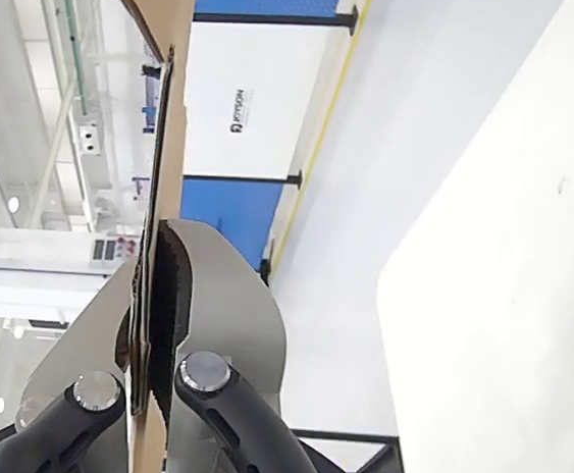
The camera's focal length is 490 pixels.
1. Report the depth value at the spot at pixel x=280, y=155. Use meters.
3.94
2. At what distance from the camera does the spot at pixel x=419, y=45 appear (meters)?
2.41
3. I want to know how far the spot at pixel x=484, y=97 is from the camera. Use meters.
1.90
